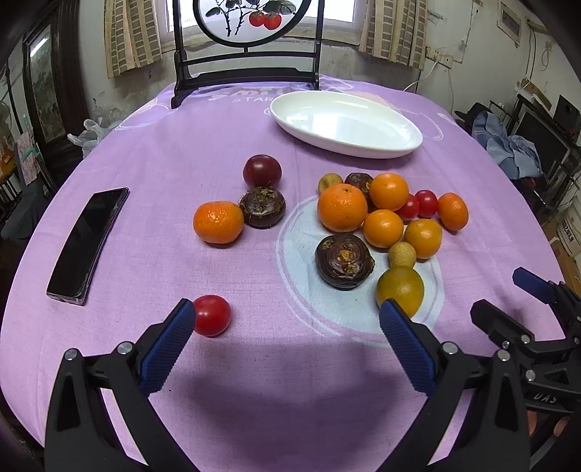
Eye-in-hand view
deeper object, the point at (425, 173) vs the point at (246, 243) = point at (425, 173)
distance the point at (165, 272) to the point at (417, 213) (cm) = 24.8
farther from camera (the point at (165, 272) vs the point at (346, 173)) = point at (346, 173)
